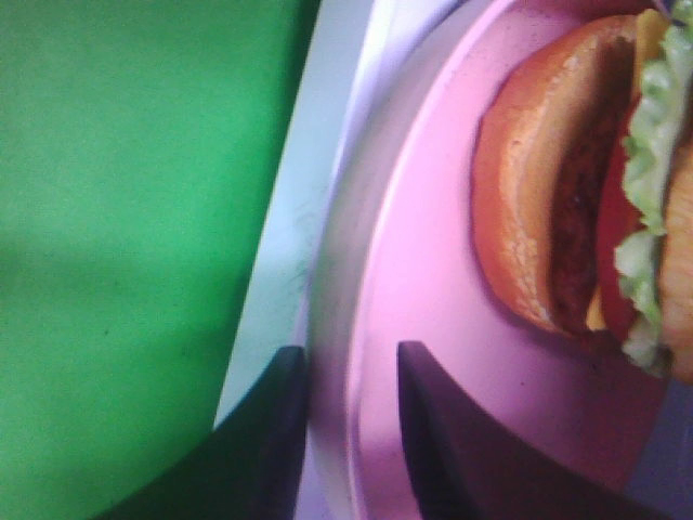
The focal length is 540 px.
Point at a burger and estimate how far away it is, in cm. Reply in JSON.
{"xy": [583, 163], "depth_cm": 16.0}
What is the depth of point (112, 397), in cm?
16.1
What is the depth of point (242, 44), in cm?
17.1
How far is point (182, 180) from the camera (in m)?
0.165
